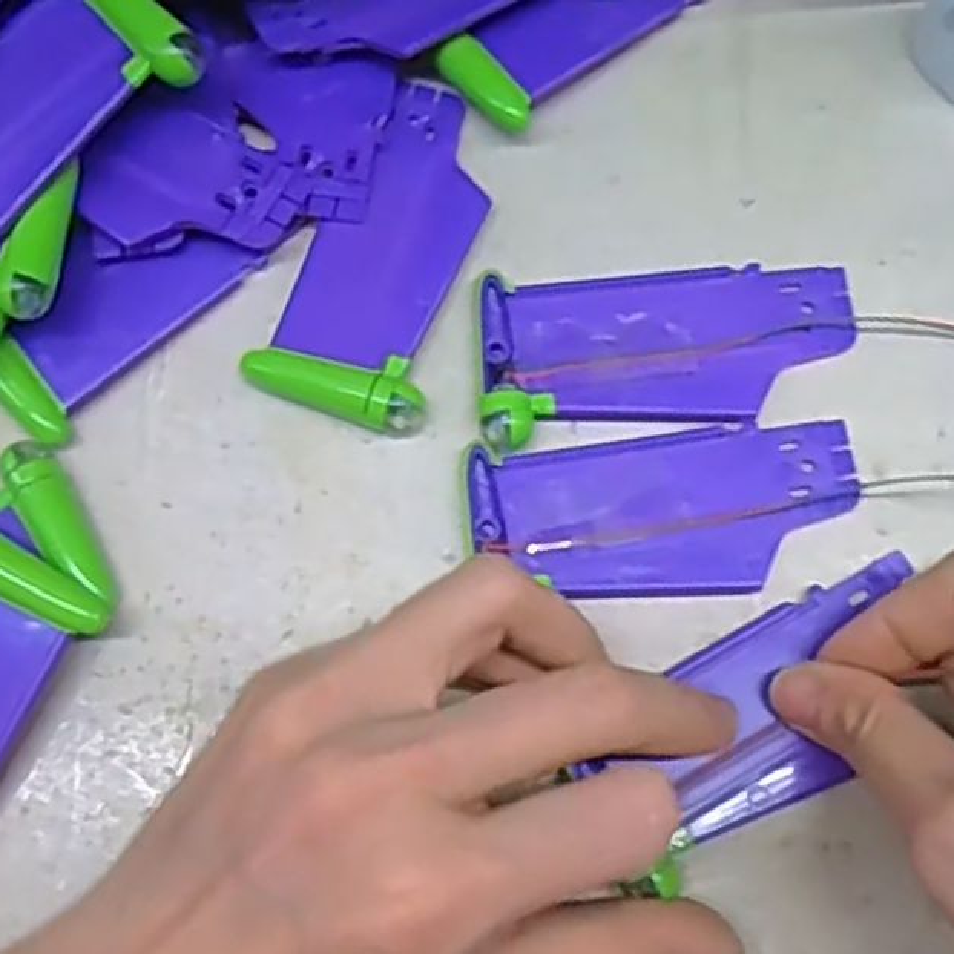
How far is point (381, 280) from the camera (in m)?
0.264
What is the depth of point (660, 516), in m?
0.249
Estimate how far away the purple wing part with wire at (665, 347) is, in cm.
26.1
